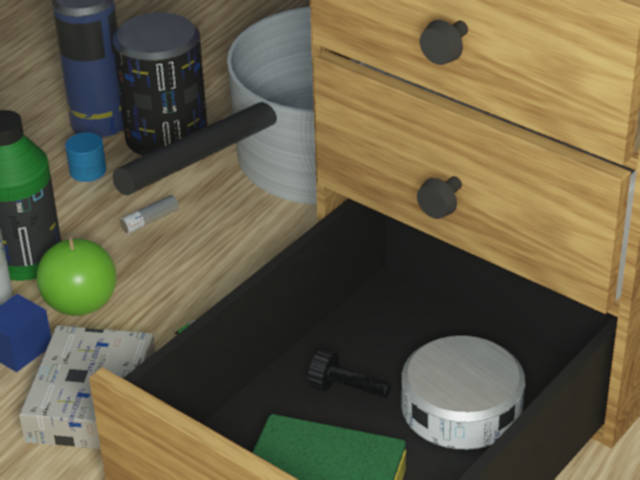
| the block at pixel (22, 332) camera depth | 114.4 centimetres |
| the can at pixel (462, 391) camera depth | 106.4 centimetres |
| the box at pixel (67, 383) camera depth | 110.5 centimetres |
